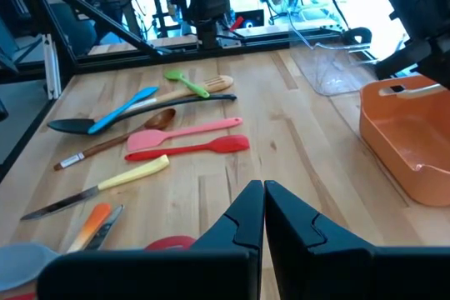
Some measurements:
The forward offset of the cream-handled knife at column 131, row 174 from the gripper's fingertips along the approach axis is 28 cm.
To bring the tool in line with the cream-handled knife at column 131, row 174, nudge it left.
